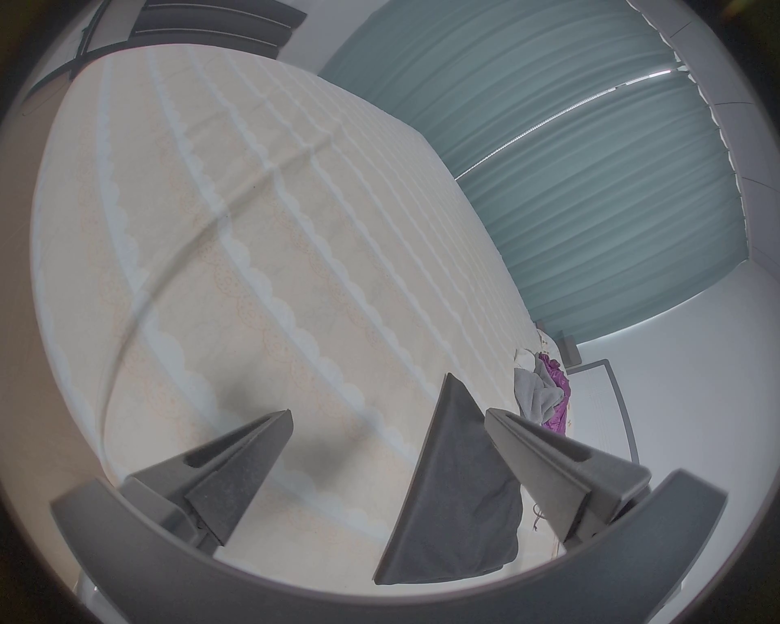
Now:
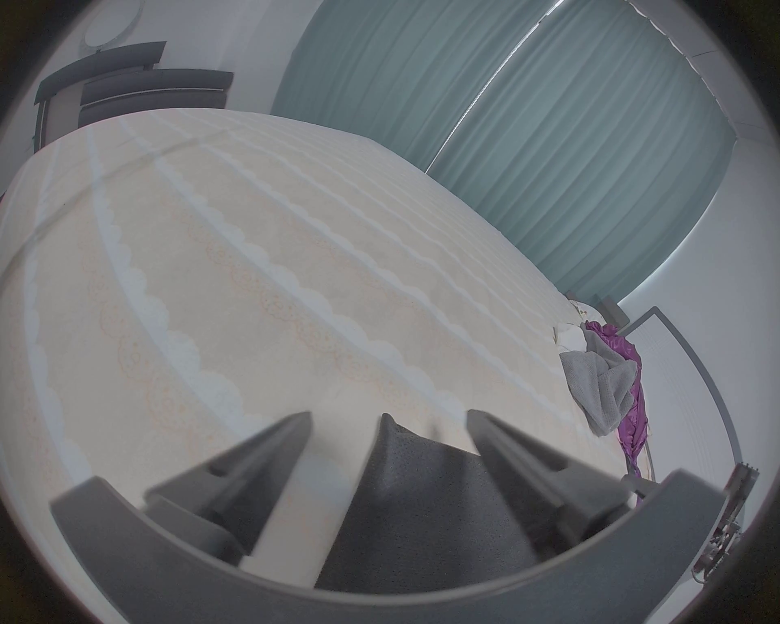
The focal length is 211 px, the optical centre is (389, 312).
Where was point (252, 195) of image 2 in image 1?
[387, 230]
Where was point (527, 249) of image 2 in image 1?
[519, 273]
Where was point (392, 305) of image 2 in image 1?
[448, 323]
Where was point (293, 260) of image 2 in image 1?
[416, 291]
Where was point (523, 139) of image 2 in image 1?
[552, 182]
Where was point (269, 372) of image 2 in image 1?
[418, 350]
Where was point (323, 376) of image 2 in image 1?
[431, 354]
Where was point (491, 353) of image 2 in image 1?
[480, 356]
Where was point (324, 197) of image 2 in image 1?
[417, 235]
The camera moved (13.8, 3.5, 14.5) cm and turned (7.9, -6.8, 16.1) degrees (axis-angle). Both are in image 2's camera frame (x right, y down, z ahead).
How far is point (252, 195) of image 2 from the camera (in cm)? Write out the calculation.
Same point in image 1: (387, 230)
Lens distortion: too large to triangulate
Depth ≈ 16.5 cm
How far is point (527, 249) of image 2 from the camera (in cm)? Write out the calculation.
Same point in image 1: (519, 273)
Lens distortion: too large to triangulate
Depth ≈ 126.1 cm
